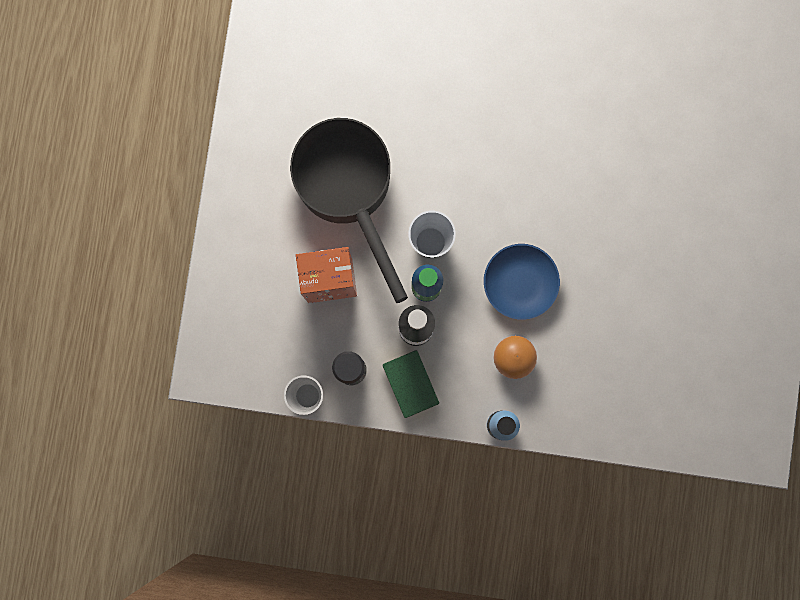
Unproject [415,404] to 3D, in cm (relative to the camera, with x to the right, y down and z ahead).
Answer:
(2.7, 17.9, 219.2)

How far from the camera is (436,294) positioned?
215.2 centimetres

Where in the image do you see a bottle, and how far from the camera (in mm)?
(503, 425), 2089 mm

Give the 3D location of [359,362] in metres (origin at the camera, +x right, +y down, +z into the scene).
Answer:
(-0.066, 0.102, 2.092)

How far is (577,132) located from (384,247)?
16.33 inches

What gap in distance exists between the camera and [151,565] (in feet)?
9.304

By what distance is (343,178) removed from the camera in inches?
88.61

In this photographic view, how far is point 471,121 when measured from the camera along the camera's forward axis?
226.3cm

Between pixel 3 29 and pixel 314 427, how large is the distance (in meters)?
1.162

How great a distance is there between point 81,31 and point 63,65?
8.9cm

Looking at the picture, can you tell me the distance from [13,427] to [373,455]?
80.8 centimetres

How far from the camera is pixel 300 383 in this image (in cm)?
218.8

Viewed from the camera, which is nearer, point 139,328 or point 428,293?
point 428,293

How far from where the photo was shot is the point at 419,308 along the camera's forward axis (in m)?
2.076

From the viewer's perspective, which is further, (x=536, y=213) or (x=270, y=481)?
(x=270, y=481)

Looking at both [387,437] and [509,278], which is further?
[387,437]

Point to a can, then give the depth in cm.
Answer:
(349, 368), 209.1 cm

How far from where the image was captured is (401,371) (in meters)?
2.197

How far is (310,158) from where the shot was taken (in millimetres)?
2254
